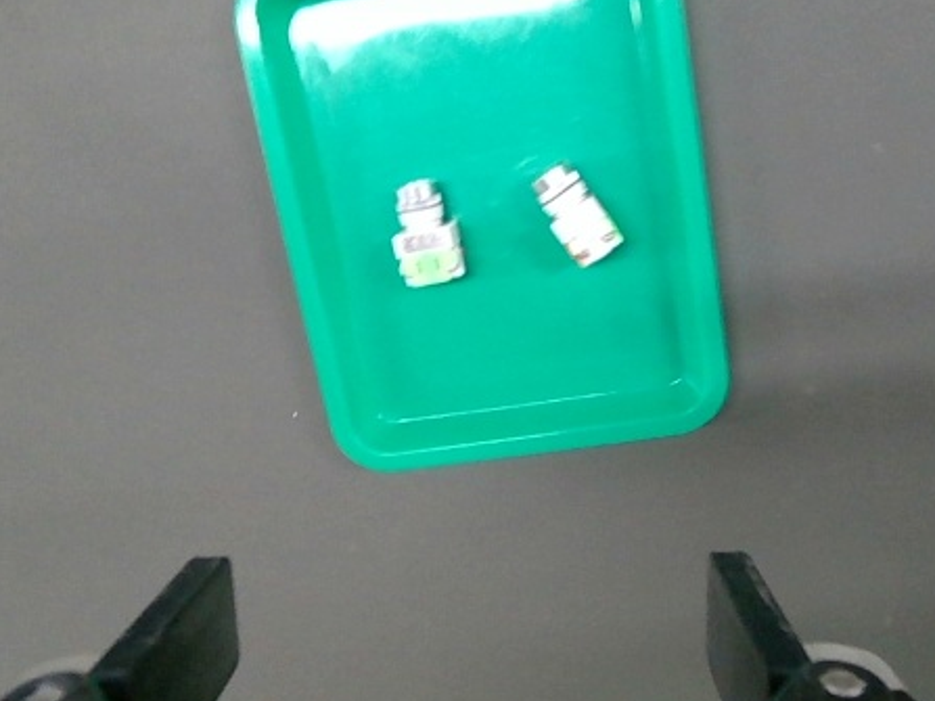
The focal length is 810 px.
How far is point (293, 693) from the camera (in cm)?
63.1
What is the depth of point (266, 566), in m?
0.60
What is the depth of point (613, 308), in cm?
53.5
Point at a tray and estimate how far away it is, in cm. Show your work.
Pixel: (469, 53)
Edge pixels: (279, 212), (700, 152)
Apparent span = √((700 − 279)² + (212 − 152)²) = 425 px
Physical span ≈ 26.3 cm
Depth = focal length × physical span ÷ apparent span = 810 × 26.3 ÷ 425 = 50.1 cm
